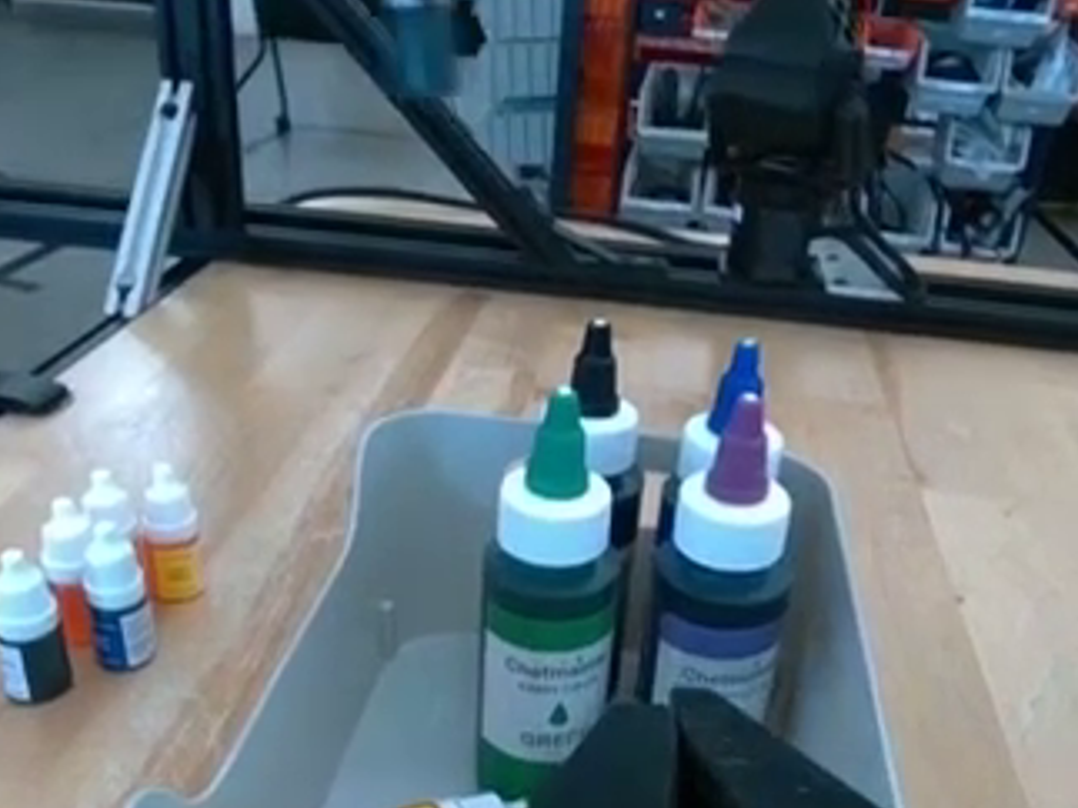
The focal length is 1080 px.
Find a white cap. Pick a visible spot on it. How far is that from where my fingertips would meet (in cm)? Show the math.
Where the fingertips would meet: at (666, 725), depth: about 10.9 cm
White cap: at (28, 616), depth: about 31.5 cm
Ahead = object depth - fingertip depth = 31.5 - 10.9 = 20.6 cm
Right of the fingertips: about -16.7 cm
Down from the fingertips: about 0.3 cm
Distance = sqrt(ahead^2 + right^2 + down^2) = sqrt(20.6^2 + (-16.7)^2 + 0.3^2) = 26.5 cm
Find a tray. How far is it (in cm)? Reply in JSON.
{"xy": [352, 749], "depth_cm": 31.8}
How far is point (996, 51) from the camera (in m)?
2.01
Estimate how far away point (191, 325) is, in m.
0.60
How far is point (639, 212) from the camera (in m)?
2.31
